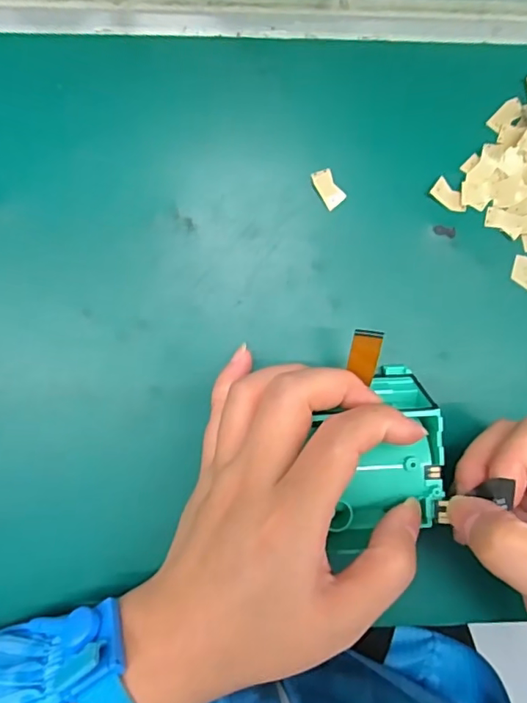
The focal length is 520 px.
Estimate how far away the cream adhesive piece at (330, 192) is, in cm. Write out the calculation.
Edge pixels: (317, 171), (338, 206)
True size ≈ 2.1 cm
Size in pixels = √((338 - 317)² + (206 - 171)²) = 41 px
Distance from the camera = focal length · true size / size in pixels = 520 · 2.1 / 41 = 26.6 cm
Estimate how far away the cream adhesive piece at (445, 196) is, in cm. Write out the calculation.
Edge pixels: (434, 183), (464, 211)
True size ≈ 2.1 cm
Size in pixels = √((464 - 434)² + (211 - 183)²) = 41 px
Distance from the camera = focal length · true size / size in pixels = 520 · 2.1 / 41 = 26.6 cm
